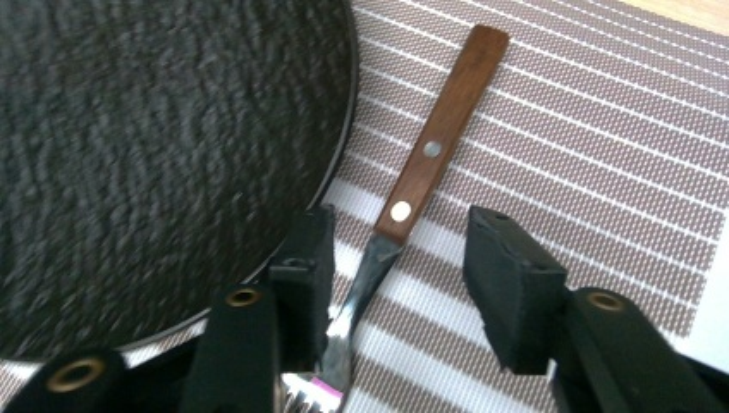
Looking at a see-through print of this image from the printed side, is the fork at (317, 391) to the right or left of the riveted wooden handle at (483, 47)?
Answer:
Left.
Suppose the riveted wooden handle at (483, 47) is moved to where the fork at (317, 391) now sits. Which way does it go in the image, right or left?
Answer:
Left.
